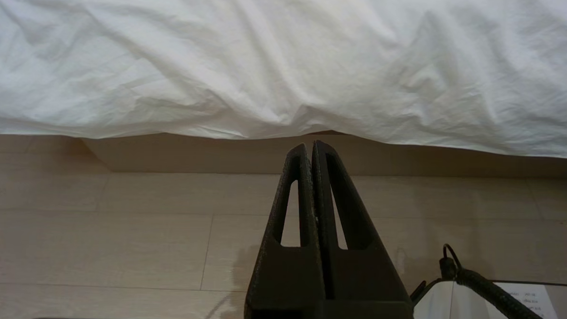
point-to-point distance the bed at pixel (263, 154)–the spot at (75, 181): 578 millimeters.
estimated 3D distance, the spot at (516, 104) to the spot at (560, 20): 110 millimeters.
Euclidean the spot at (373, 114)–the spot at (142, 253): 672 millimeters.
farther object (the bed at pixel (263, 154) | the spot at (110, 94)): The bed at pixel (263, 154).
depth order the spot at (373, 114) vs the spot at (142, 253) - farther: The spot at (142, 253).
